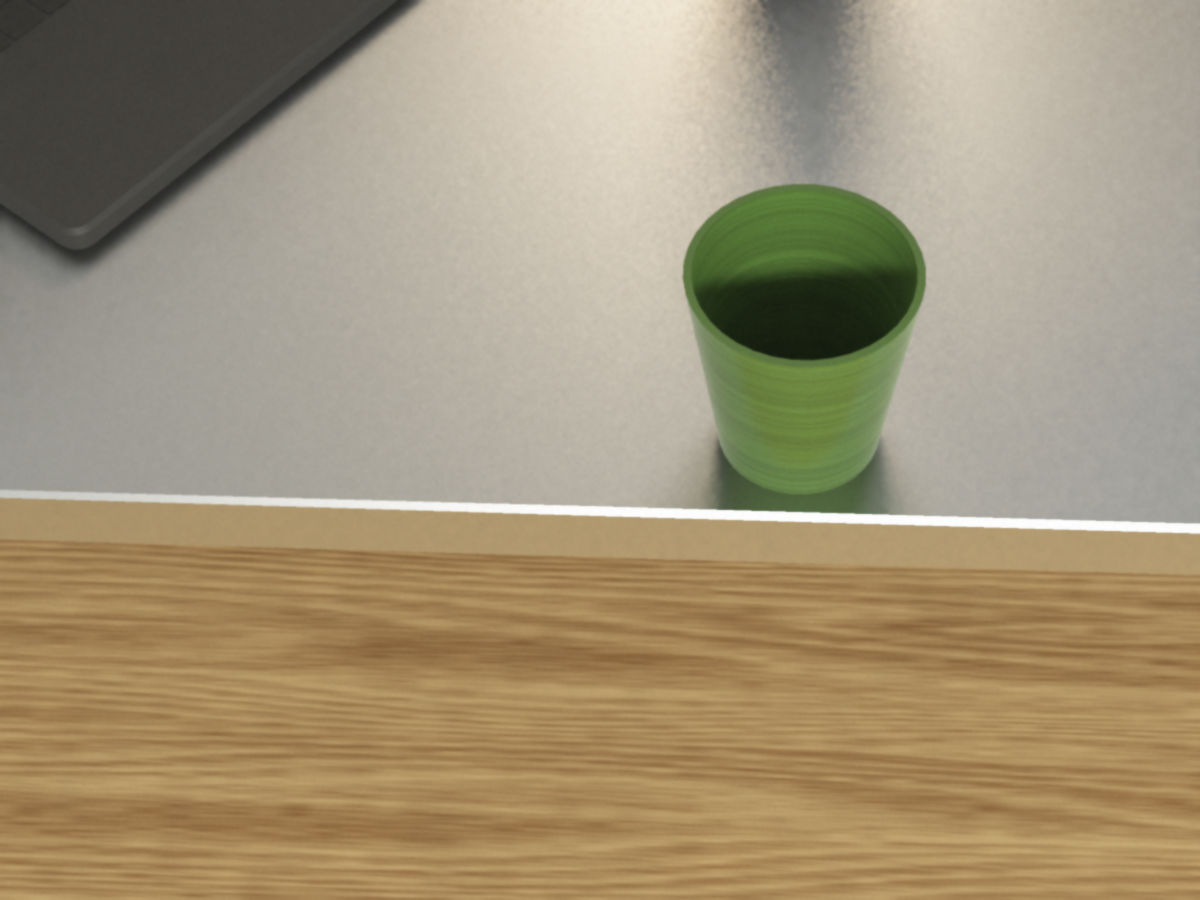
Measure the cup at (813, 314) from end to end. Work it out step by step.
Physical size ~ 11.0 cm
Opposite edges: (783, 185), (851, 478)
Apparent size = sqrt((851 - 783)**2 + (478 - 185)**2) = 301 px
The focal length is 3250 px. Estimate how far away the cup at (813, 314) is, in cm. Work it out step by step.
Distance = focal length * physical size / apparent size = 3250 * 11.0 / 301 = 118.8 cm
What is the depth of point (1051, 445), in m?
1.191
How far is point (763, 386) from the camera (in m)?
1.120
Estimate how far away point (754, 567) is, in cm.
223.7
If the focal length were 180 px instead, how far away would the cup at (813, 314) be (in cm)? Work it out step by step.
Distance = focal length * physical size / apparent size = 180 * 11.0 / 301 = 6.6 cm
